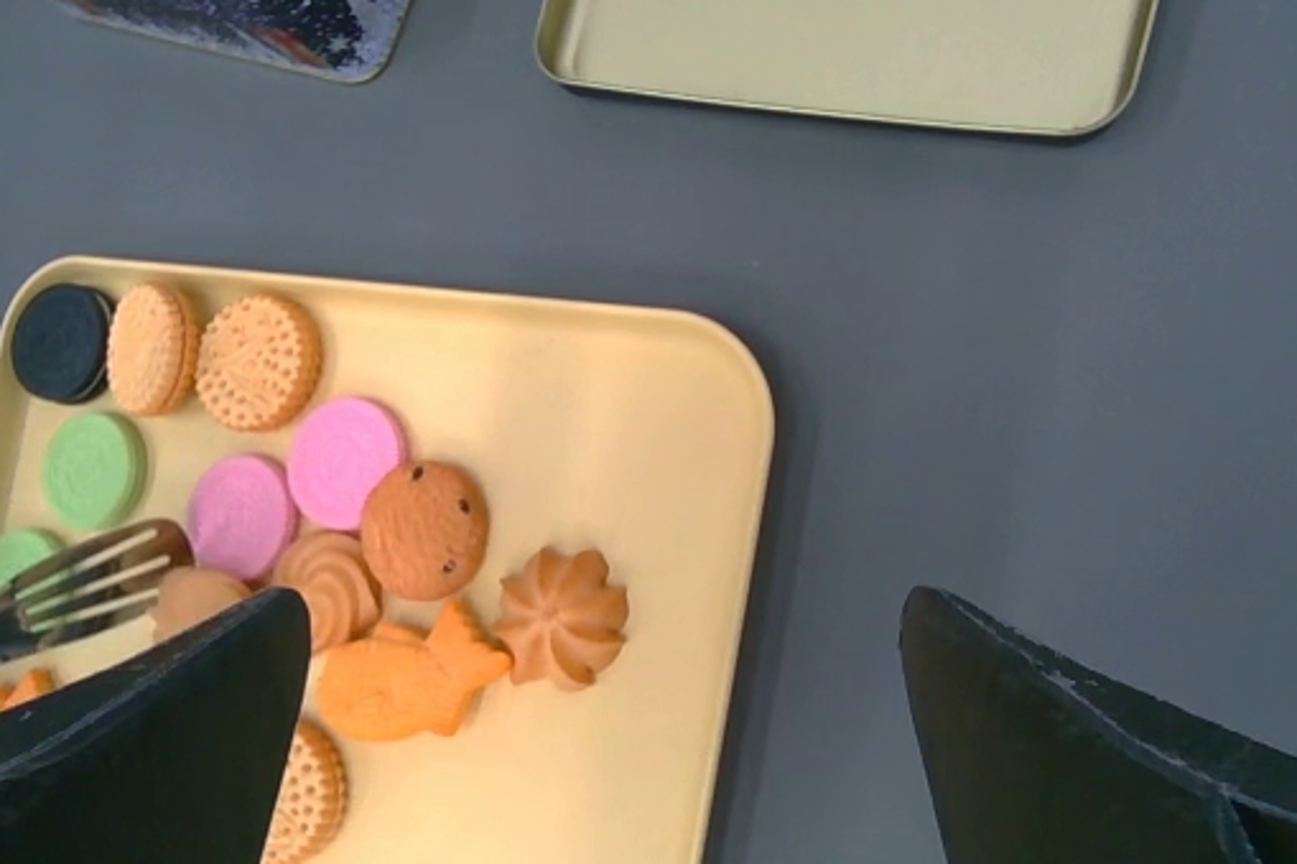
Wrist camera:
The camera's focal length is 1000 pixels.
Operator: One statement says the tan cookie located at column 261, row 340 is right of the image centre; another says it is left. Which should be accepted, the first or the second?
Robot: The second.
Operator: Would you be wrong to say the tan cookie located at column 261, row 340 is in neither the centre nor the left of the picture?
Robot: Yes.
